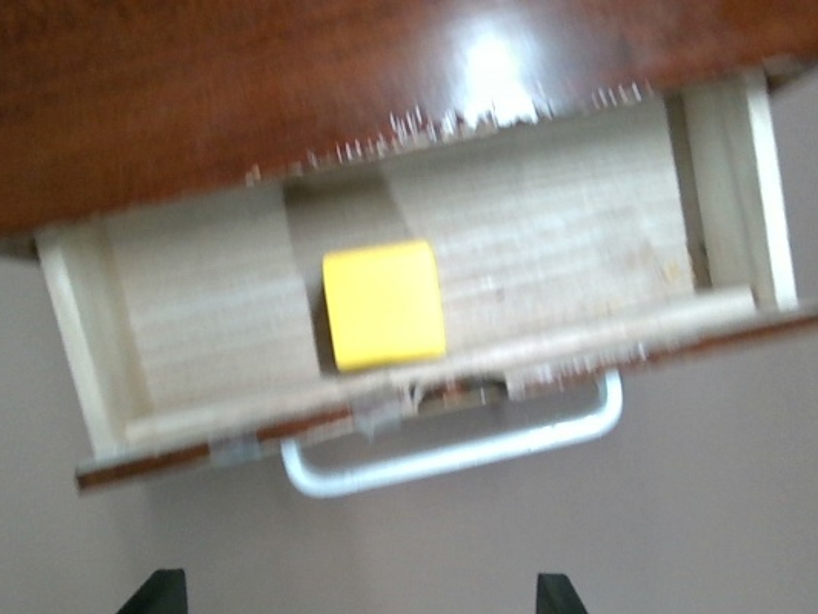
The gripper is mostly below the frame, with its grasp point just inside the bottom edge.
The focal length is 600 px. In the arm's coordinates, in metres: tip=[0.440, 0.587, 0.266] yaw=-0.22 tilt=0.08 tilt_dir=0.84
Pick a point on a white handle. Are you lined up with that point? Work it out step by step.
White handle: pixel (319, 483)
Spot straight below the gripper: (372, 479)
Gap right in the image ≈ -0.026 m
Gap up in the image ≈ -0.002 m
Image right, in the arm's axes = (cos(yaw), sin(yaw)) = (cos(-0.22), sin(-0.22)) = (0.976, -0.218)
Image up, in the arm's axes = (-sin(yaw), cos(yaw)) = (0.218, 0.976)
Move = gap right × image right + gap up × image up = -0.026 × (0.976, -0.218) + (-0.002) × (0.218, 0.976) = (-0.026, 0.004) m
Target = tip + move = (0.440, 0.587) + (-0.026, 0.004) = (0.414, 0.591) m
Length of the move = √((-0.026)² + 0.004²) = 0.026 m
Lined up (within 0.02 m)? 0.026 ≥ 0.02, so no
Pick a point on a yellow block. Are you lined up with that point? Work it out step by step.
Yellow block: pixel (380, 288)
Spot straight below the gripper: (372, 479)
Gap right in the image ≈ 0.005 m
Gap up in the image ≈ 0.091 m
Image right, in the arm's axes = (cos(yaw), sin(yaw)) = (cos(-0.22), sin(-0.22)) = (0.976, -0.218)
Image up, in the arm's axes = (-sin(yaw), cos(yaw)) = (0.218, 0.976)
Move = gap right × image right + gap up × image up = 0.005 × (0.976, -0.218) + 0.091 × (0.218, 0.976) = (0.025, 0.088) m
Target = tip + move = (0.440, 0.587) + (0.025, 0.088) = (0.465, 0.675) m
Length of the move = √(0.025² + 0.088²) = 0.091 m
Lined up (within 0.02 m)? 0.091 ≥ 0.02, so no
